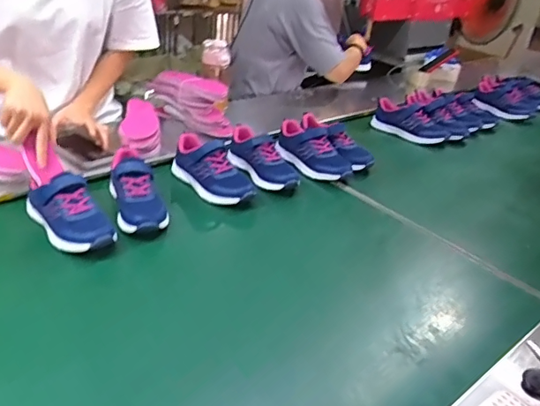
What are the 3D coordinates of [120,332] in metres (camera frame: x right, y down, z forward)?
(-0.231, 0.200, 0.790)

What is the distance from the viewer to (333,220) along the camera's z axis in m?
0.982

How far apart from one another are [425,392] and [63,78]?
97.0 cm

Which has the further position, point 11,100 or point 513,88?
point 513,88

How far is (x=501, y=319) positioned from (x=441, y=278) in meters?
0.111

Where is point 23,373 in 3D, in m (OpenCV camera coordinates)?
(-0.340, 0.235, 0.706)

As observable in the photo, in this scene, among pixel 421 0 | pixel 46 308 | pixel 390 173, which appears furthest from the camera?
pixel 421 0

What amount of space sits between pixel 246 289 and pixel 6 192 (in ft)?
1.622

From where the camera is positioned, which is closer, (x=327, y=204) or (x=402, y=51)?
(x=327, y=204)

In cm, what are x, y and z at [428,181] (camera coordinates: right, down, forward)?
(44.4, -6.1, 143.3)

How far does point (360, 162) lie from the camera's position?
1.223 metres

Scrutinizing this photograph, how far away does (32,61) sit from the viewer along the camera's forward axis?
1.093 m

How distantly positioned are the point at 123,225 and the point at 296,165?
45.7 centimetres

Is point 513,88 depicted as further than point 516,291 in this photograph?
Yes

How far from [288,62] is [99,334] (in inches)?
45.23

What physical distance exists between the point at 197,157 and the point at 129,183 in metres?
0.182

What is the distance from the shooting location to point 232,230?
3.060ft

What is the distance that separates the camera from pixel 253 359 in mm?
756

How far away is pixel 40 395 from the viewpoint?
70.1 cm

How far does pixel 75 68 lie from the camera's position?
114.9 centimetres

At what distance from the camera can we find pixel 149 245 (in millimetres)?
900

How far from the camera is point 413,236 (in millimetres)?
922

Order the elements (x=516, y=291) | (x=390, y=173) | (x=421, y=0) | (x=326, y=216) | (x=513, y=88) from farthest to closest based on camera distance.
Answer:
(x=421, y=0) > (x=513, y=88) > (x=390, y=173) > (x=326, y=216) > (x=516, y=291)
